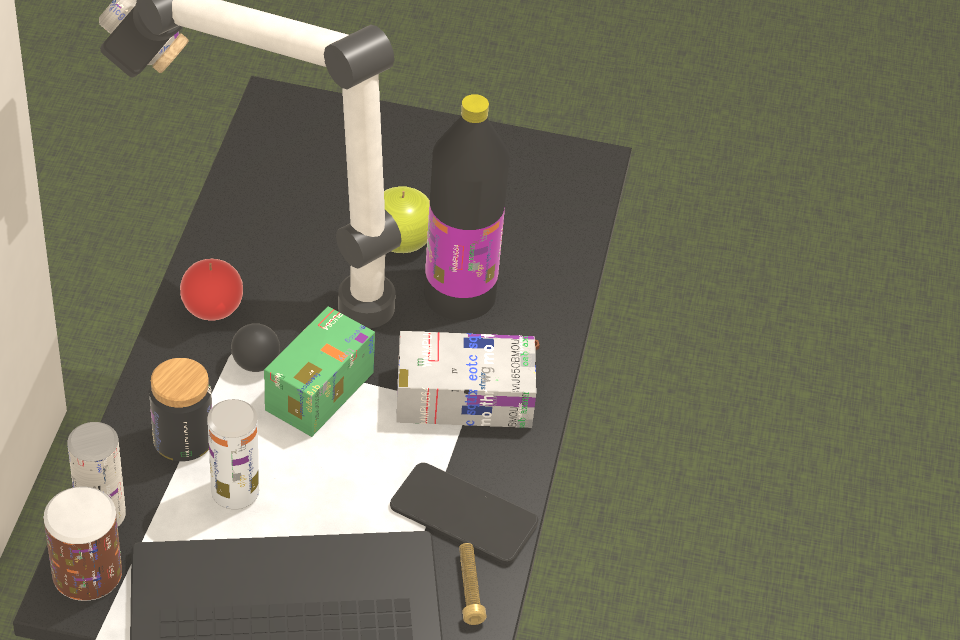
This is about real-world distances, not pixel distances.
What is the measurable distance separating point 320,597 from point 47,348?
3.878ft

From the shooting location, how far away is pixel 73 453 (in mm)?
2222

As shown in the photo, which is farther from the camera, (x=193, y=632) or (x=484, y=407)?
(x=484, y=407)

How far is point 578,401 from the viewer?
3.56 meters

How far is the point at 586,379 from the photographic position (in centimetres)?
358.9

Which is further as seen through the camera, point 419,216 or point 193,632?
point 419,216

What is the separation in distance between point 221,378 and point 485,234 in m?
0.35

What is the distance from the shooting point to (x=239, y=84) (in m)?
4.04

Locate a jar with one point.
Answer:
[180, 409]

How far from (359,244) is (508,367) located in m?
0.22

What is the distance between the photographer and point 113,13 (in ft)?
8.72

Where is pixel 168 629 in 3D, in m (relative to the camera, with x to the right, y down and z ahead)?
(-0.326, 0.324, 2.220)

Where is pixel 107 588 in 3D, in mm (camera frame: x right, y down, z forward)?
(-395, 285, 2251)

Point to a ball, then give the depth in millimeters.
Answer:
(255, 347), 2441 millimeters

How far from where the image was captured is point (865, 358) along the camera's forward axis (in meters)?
3.66

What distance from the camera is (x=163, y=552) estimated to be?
7.502ft

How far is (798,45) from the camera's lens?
13.829 ft

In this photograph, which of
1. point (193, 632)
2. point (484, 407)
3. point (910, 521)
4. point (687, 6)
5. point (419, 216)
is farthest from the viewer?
point (687, 6)

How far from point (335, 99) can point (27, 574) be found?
95.4 cm
